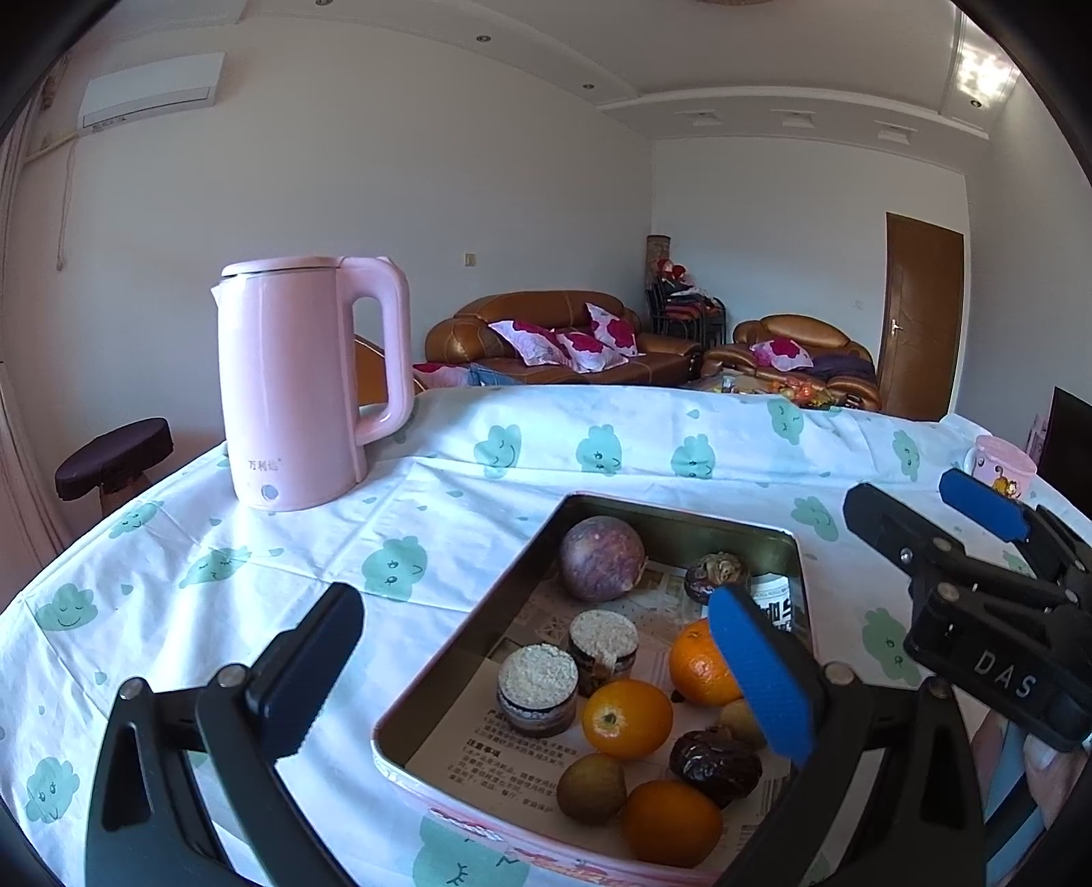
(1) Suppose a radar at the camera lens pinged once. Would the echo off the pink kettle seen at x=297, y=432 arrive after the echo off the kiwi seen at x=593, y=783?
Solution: Yes
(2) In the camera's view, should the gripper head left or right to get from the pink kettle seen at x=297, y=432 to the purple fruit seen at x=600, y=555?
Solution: Right
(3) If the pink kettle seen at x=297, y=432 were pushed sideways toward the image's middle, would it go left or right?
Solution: Right
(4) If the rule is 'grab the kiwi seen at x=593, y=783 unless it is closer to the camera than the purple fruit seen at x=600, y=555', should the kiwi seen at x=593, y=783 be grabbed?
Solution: No
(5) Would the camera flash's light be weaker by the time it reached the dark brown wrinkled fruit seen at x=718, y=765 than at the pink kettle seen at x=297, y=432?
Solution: No
